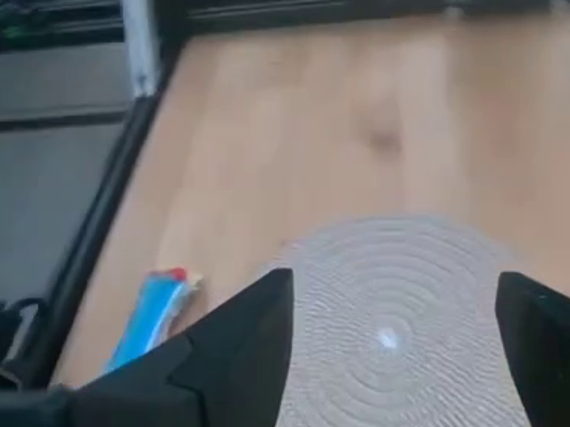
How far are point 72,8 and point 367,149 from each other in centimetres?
43.1

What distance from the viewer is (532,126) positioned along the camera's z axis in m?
0.387

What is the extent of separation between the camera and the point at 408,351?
0.934 ft

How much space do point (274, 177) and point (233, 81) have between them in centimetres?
14.8

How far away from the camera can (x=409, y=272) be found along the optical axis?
12.52 inches

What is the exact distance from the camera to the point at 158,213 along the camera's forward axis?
41.0 centimetres

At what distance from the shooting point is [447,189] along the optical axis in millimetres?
364

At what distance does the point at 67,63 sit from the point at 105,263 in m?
0.306

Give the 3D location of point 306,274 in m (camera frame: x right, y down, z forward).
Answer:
(0.015, 0.041, 0.335)

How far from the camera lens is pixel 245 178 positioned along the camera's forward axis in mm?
416

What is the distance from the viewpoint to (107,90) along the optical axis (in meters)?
0.536

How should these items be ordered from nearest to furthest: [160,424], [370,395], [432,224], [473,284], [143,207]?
[160,424], [370,395], [473,284], [432,224], [143,207]

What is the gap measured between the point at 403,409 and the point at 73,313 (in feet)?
0.783

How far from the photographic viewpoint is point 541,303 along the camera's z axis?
8.1cm

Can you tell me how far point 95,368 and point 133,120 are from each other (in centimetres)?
24.9

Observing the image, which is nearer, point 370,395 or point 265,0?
point 370,395

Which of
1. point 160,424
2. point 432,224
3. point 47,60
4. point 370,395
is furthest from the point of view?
point 47,60

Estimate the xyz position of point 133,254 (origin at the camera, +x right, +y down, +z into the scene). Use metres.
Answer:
(-0.112, 0.031, 0.387)

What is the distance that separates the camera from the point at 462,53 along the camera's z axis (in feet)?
1.530

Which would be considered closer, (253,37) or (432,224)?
(432,224)

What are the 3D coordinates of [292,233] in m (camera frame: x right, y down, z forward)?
(0.007, 0.015, 0.368)

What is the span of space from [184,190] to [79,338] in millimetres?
136

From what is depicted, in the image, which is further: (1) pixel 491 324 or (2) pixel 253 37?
(2) pixel 253 37
